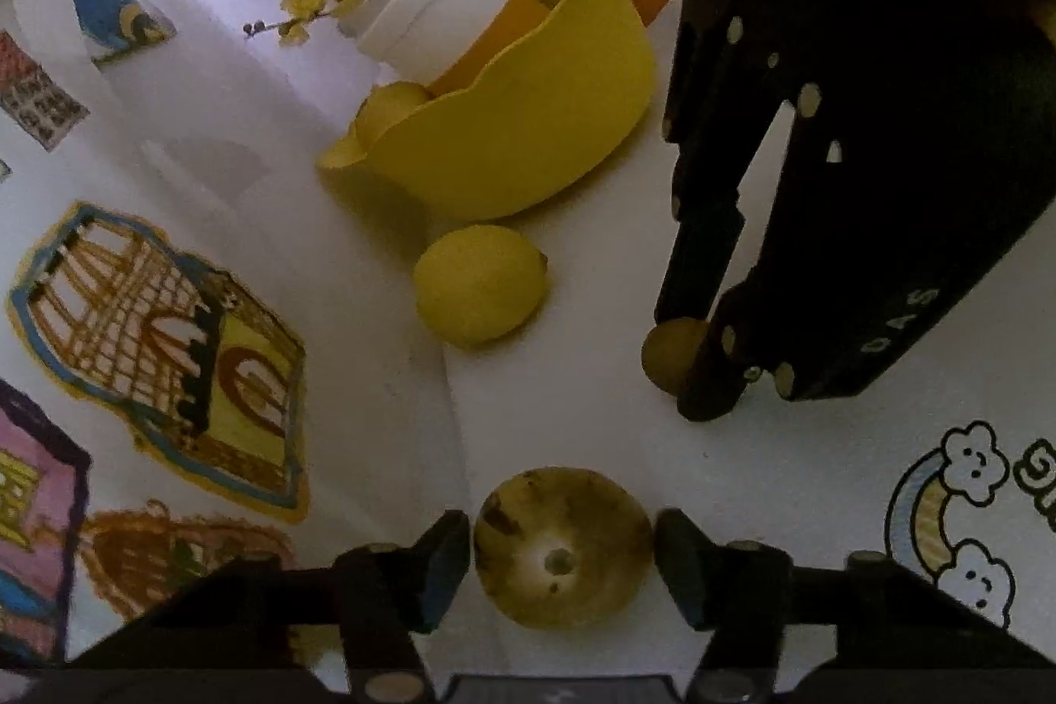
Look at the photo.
Scanning the image like a line of Arabic text, which would you come to first, the speckled tan fruit at 671,347 or the lemon at 480,278?
(A) the lemon
(B) the speckled tan fruit
(B) the speckled tan fruit

At a constant speed, which of the large round yellow-brown fruit at 561,537 or the lemon at 480,278 would the camera reach sooner if heading straight for it?
(A) the large round yellow-brown fruit
(B) the lemon
(A) the large round yellow-brown fruit

Which side of the speckled tan fruit at 671,347, left or right, should a spoon go if it must sit between the speckled tan fruit at 671,347 and the lemon at 480,278 in the picture?
(A) left
(B) right
(A) left

